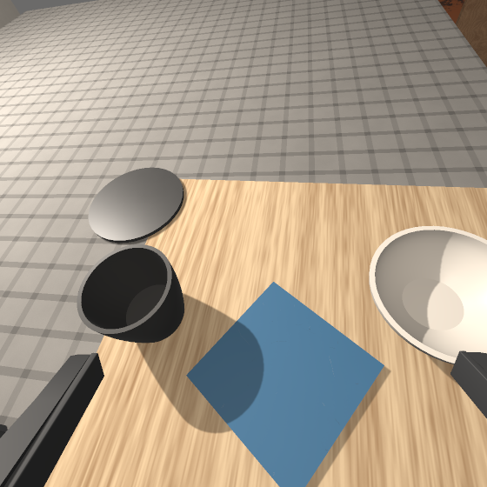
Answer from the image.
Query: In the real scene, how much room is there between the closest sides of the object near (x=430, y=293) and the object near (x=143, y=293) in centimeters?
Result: 12.8
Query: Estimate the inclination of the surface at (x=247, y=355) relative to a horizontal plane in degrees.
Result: 0
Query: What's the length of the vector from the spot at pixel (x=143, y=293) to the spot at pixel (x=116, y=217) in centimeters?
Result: 10.1
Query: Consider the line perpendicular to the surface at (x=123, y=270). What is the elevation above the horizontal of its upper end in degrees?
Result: 7
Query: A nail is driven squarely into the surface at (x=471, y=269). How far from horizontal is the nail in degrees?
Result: 47
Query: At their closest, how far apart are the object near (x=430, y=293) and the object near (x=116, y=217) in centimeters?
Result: 18.5
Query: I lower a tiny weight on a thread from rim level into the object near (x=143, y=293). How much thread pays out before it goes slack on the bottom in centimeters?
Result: 4.7
